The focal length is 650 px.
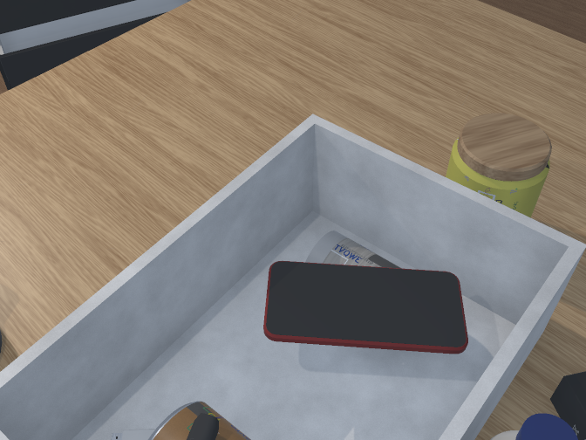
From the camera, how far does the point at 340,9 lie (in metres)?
0.969

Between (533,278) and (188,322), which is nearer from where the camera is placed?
(533,278)

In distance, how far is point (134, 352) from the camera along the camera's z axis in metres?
0.535

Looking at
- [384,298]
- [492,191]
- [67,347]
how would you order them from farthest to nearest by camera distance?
[492,191], [384,298], [67,347]

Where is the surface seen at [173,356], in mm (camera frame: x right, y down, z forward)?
(-105, 120, 570)

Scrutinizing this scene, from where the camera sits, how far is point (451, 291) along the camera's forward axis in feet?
1.760

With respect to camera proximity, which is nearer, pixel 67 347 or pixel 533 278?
pixel 67 347

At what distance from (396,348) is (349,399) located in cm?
7.2

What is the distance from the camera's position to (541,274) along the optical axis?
53.7cm

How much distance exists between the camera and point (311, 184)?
2.157 feet

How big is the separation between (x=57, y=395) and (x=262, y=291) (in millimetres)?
213

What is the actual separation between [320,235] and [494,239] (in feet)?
0.601

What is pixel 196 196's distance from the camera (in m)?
0.708

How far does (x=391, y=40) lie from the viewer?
91.1cm

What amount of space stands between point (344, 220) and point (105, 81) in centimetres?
39.8

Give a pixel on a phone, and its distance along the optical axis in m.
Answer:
(364,307), 0.522 m

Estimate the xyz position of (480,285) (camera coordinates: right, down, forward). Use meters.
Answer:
(0.168, 0.059, 0.591)

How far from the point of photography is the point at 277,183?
0.599 m
